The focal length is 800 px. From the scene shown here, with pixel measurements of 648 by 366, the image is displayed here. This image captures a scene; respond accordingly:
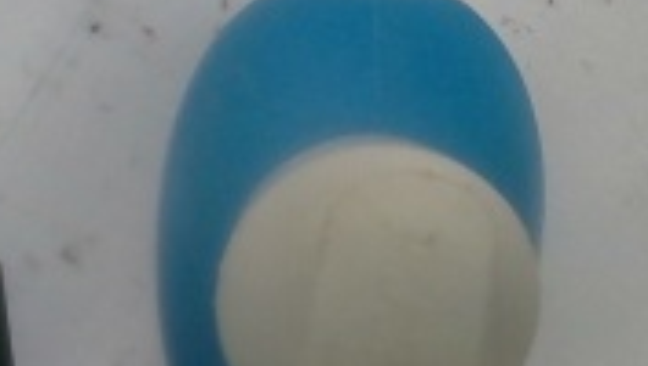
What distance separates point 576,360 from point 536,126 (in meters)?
0.09

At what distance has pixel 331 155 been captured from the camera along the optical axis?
0.08m

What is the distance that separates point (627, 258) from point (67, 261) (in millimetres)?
197

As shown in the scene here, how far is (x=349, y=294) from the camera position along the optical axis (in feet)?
0.24

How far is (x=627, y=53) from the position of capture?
0.28 meters

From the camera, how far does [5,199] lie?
10.38 inches

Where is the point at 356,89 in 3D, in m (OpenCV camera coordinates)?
(0.004, -0.011, 0.094)

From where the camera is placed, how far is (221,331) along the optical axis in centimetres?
8.1

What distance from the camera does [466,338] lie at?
0.07 m

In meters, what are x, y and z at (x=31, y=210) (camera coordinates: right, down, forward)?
(-0.100, 0.009, 0.265)

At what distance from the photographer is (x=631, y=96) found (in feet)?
0.92

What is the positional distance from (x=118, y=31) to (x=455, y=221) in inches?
8.31

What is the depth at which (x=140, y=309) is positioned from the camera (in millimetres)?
274

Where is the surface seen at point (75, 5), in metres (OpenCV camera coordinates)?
(-0.081, -0.057, 0.257)

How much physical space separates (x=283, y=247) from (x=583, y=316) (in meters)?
0.24

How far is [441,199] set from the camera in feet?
0.23

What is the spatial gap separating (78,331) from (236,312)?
0.696 ft

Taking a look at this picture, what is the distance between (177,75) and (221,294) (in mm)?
192
